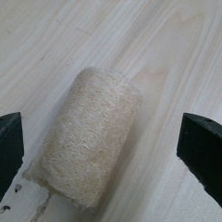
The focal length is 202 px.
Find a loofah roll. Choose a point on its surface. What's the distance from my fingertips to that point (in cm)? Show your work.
Where the fingertips would meet: at (100, 124), depth ≈ 11.4 cm
Loofah roll: at (91, 139), depth ≈ 11.3 cm
Ahead = object depth − fingertip depth = 11.3 − 11.4 = -0.1 cm
Right of the fingertips ≈ -0.5 cm
Down from the fingertips ≈ 0.8 cm
Total distance = √(ahead² + right² + down²) = √((-0.1)² + (-0.5)² + 0.8²) = 0.9 cm
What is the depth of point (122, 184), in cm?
14.7
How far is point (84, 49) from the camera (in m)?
0.194
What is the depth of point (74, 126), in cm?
11.4
